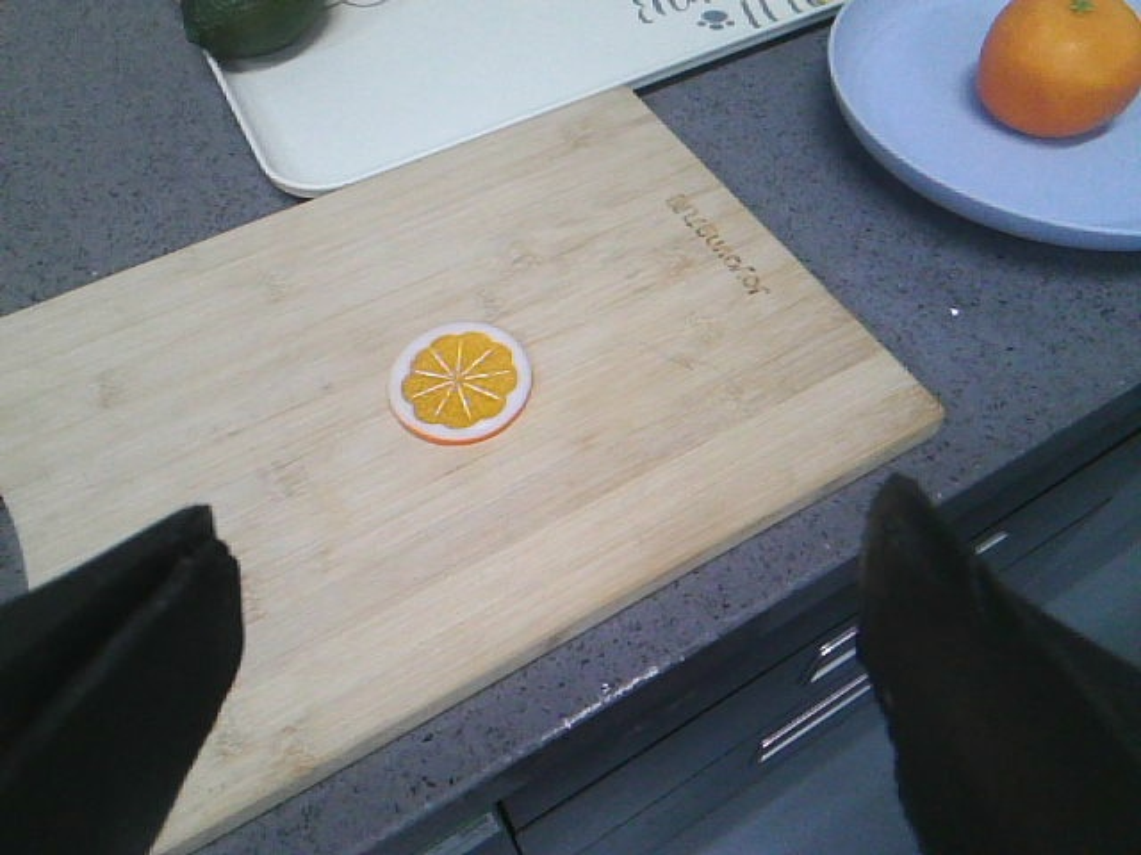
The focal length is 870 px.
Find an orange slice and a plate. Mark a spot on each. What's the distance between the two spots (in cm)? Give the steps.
Orange slice: at (460, 378), depth ≈ 34.9 cm
Plate: at (901, 54), depth ≈ 47.0 cm
Offset across the image ≈ 28.1 cm
Depth offset = 47.0 − 34.9 = 12.1 cm
Total distance = √(offset across the image² + depth offset²) = √(28.1² + 12.1²) = 30.6 cm
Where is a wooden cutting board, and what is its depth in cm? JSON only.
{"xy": [710, 392], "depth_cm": 34.6}
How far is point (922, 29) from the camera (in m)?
0.481
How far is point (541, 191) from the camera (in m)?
0.416
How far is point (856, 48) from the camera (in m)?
0.458
